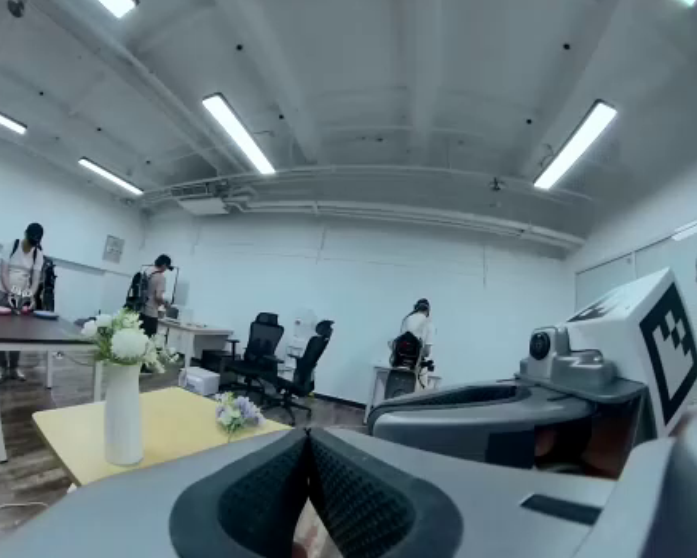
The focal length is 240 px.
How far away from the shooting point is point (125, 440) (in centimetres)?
33.1

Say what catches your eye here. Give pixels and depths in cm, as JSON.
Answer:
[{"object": "vase", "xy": [122, 415], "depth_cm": 33.9}]

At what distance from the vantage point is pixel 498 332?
367.8cm

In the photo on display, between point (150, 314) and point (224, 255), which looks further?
point (224, 255)

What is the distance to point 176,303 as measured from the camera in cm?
436.8

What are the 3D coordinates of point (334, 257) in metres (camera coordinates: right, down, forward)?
(-0.245, -0.380, 4.253)

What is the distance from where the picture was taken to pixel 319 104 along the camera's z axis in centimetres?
306.1

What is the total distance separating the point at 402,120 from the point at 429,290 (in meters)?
2.601

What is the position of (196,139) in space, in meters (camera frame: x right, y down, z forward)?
(-2.248, -2.283, 3.125)

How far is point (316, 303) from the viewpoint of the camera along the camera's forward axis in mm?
4052

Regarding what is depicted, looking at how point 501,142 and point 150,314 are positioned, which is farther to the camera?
point 501,142

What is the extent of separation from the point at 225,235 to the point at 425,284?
156.53 inches

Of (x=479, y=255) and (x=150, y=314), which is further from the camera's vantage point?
(x=479, y=255)

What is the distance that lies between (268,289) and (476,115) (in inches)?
166.73

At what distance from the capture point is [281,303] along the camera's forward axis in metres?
4.111

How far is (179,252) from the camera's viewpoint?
4699mm

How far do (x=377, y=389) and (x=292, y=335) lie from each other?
1.636 m

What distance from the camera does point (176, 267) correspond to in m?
4.363
